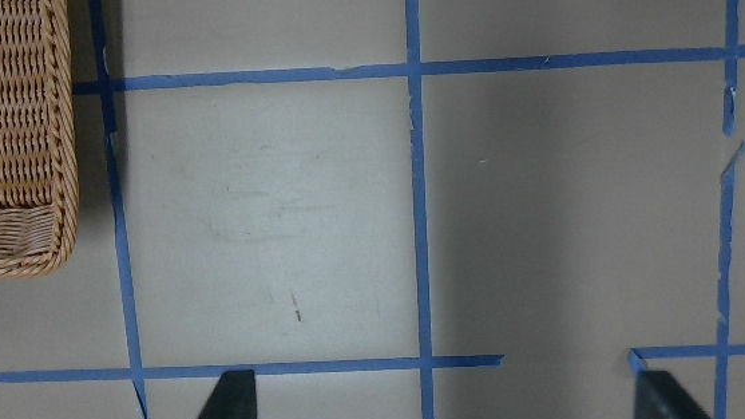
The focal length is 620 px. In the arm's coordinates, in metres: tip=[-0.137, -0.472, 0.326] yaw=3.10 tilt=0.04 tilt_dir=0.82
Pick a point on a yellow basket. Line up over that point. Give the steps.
Yellow basket: at (19, 166)
Going straight down, the gripper lands at: (419, 179)
Error right in the picture ≈ -0.309 m
Error up in the picture ≈ 0.013 m
Picture right, in the arm's axes = (cos(yaw), sin(yaw)) = (cos(3.10), sin(3.10)) = (-0.999, 0.042)
Picture up, in the arm's axes = (-sin(yaw), cos(yaw)) = (-0.042, -0.999)
Move = error right * picture right + error up * picture up = -0.309 * (-0.999, 0.042) + 0.013 * (-0.042, -0.999) = (0.308, -0.026) m
Target = tip + move = (-0.137, -0.472) + (0.308, -0.026) = (0.171, -0.498) m
Distance to move = sqrt(0.308^2 + (-0.026)^2) = 0.309 m
Lined up already (within 0.02 m)? 0.309 >= 0.02, so no
